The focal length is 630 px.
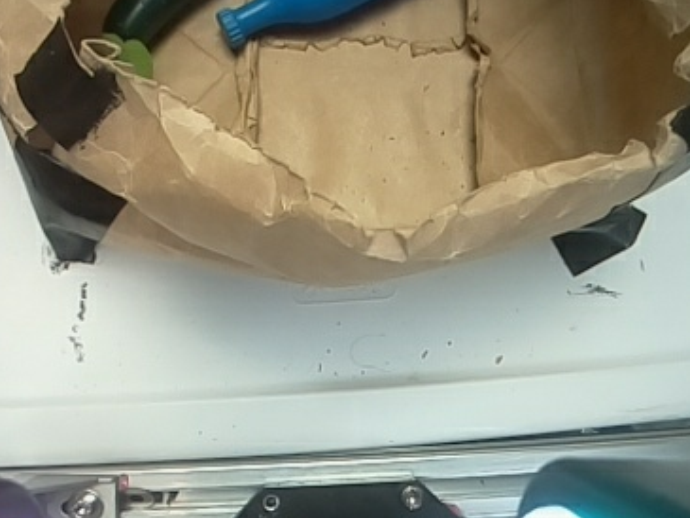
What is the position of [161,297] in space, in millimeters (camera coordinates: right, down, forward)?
(-81, 17, 272)

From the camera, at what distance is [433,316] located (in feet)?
0.924

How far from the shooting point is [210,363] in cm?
27.0

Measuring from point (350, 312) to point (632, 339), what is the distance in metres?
0.126

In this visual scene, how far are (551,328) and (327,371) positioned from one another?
3.96 inches

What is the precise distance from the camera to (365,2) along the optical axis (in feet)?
0.957

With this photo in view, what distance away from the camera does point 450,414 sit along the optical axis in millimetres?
275

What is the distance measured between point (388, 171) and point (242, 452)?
143 mm

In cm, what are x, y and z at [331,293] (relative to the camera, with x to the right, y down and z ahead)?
(-0.5, 1.5, 27.9)

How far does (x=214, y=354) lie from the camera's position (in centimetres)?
27.1

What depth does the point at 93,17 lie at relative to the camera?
285 millimetres

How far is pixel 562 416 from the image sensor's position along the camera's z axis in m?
0.279

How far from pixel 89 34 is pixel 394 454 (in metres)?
0.238

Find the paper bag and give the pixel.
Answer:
[331,207]

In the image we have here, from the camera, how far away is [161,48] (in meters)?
0.287
